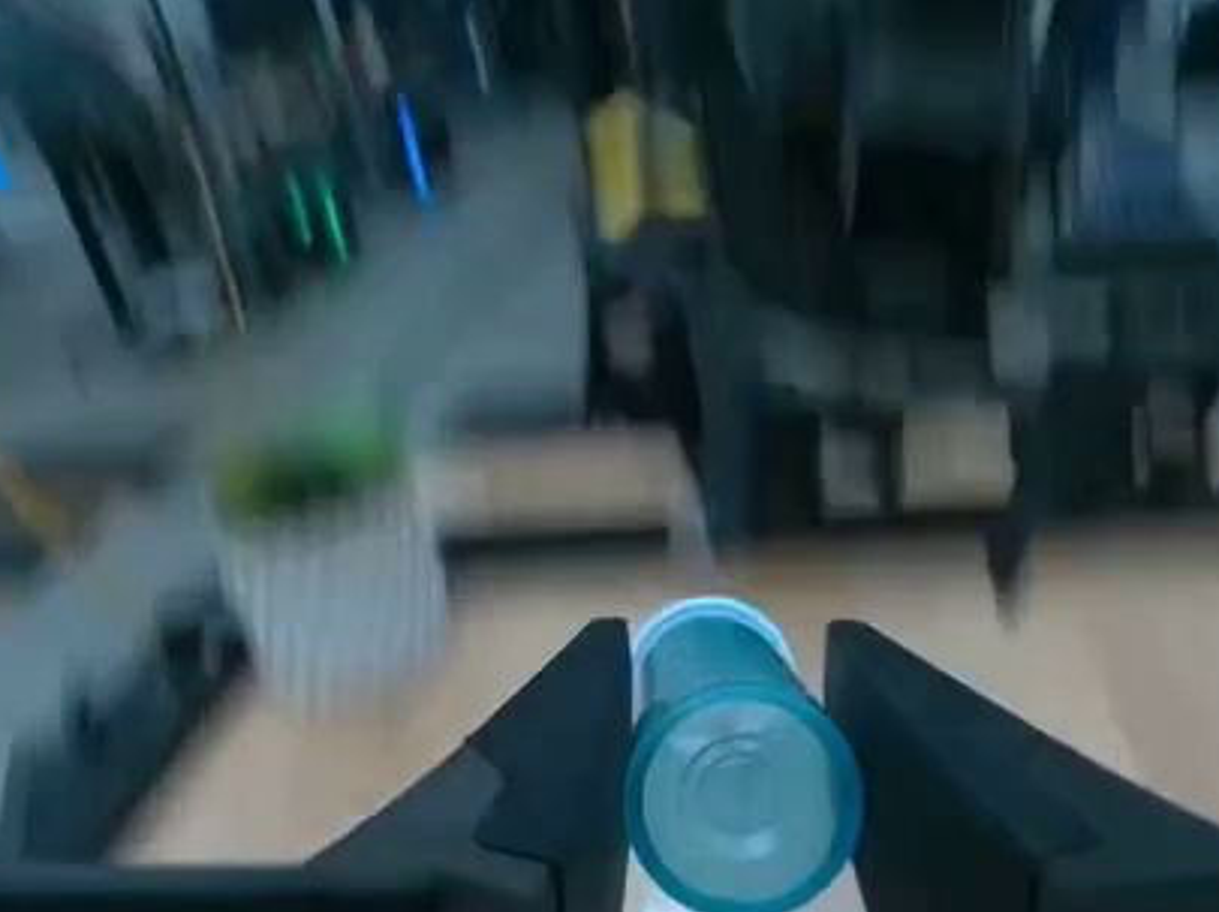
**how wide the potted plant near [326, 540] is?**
~12.9 cm

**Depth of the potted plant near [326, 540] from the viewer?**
~56.0 cm

